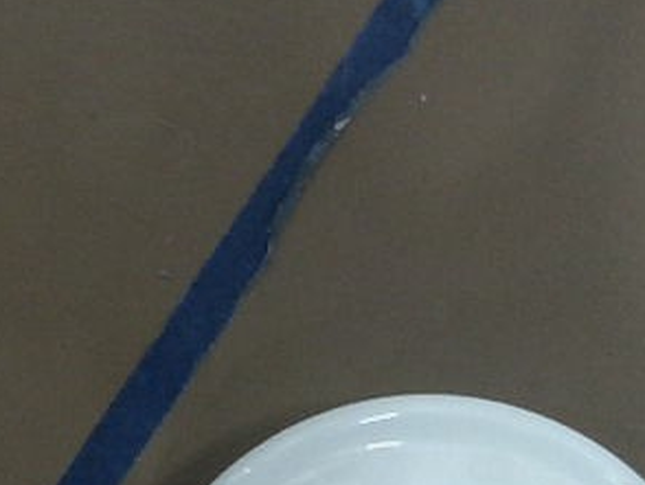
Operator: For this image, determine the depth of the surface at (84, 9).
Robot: 0.19 m
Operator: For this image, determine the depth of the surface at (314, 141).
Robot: 0.19 m
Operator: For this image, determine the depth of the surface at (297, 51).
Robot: 0.19 m
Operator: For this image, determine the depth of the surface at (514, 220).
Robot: 0.18 m
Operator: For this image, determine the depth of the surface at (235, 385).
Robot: 0.18 m
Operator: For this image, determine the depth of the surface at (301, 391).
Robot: 0.18 m
